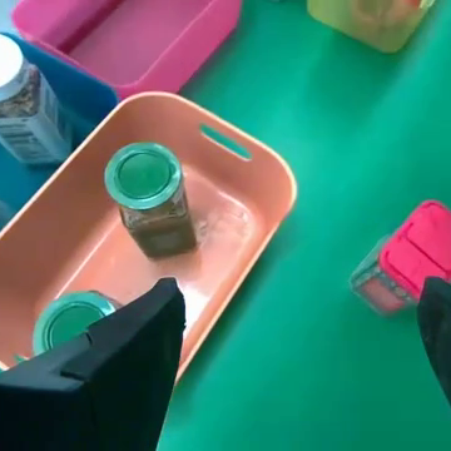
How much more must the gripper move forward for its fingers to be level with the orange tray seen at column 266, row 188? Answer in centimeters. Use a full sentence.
Measured along the approach axis, the fingertips are short of the orange tray seen at column 266, row 188 by 21.6 cm.

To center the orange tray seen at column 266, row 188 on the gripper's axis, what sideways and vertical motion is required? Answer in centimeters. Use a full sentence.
To line the gripper up with the orange tray seen at column 266, row 188 in its own frame, it should move 0.8 cm left and 2.3 cm down.

